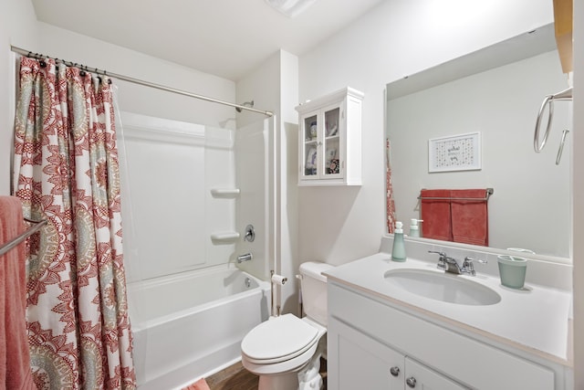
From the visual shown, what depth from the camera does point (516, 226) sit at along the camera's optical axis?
1.01 meters

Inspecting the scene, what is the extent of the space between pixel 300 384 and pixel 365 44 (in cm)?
213

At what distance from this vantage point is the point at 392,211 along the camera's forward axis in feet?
4.66

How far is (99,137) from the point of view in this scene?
49.3 inches

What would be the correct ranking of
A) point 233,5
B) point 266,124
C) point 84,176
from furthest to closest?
point 266,124
point 233,5
point 84,176

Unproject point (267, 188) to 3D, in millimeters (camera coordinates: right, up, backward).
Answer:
(-213, 56, -2059)

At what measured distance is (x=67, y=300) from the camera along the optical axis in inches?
43.3

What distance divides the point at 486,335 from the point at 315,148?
1333mm

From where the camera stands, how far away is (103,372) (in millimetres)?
1220

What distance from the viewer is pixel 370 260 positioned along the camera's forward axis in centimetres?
132

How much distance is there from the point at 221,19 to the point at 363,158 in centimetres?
136

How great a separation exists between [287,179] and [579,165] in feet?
5.41

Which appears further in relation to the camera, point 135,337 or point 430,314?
point 135,337

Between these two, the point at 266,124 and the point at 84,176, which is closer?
the point at 84,176

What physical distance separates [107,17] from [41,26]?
48 centimetres

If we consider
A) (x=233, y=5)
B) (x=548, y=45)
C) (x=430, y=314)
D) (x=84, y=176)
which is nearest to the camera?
(x=430, y=314)

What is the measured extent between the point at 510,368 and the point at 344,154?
115 cm

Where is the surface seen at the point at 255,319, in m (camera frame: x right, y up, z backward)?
(-0.29, -0.98, -1.85)

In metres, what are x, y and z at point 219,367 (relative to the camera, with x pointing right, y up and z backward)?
(-0.52, -1.23, -1.67)

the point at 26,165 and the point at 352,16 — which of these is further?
the point at 352,16

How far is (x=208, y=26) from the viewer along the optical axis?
1.66 meters

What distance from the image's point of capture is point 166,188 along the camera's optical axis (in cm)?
206

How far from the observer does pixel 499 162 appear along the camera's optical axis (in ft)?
3.41
